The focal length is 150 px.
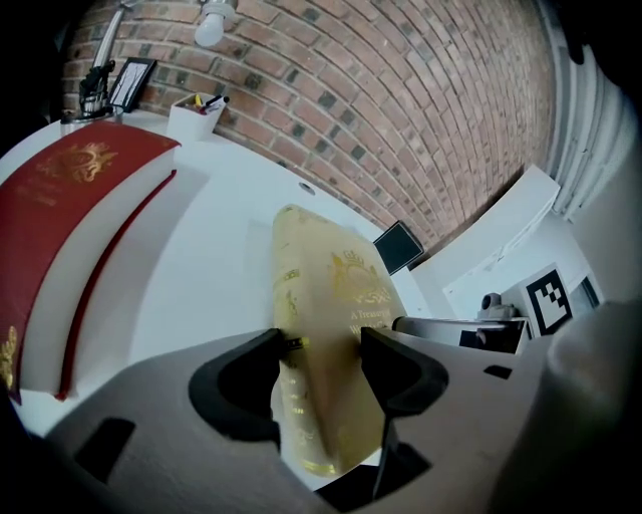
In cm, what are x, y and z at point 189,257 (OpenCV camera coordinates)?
(-12.7, 0.1, 11.9)

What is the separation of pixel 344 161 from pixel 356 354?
52.2 cm

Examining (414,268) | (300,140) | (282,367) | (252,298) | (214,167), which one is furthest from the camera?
(414,268)

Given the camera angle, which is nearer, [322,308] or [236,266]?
[322,308]

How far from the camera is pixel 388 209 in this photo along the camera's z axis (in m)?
0.639

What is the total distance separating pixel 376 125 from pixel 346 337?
0.551 meters

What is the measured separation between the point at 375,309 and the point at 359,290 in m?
0.022

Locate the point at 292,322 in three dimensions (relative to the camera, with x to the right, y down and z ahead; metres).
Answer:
(-0.017, 0.041, 0.088)

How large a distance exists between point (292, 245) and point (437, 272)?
3.809 ft

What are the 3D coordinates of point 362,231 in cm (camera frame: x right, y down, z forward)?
(13.5, -8.1, 47.4)

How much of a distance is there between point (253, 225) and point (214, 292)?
0.110 metres

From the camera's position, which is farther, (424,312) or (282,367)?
(424,312)

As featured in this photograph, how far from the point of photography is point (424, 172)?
50.8 cm

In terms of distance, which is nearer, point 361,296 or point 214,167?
point 361,296

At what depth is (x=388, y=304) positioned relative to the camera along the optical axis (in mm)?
132

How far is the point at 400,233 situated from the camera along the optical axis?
0.293 meters

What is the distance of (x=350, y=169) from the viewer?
1.544 ft

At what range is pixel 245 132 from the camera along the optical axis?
320 mm

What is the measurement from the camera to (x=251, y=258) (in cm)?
16.6

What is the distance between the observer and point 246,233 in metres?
0.184

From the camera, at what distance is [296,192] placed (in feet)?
1.152

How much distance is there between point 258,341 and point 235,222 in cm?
16.6

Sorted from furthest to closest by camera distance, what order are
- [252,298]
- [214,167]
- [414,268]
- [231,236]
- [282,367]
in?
[414,268], [214,167], [231,236], [252,298], [282,367]
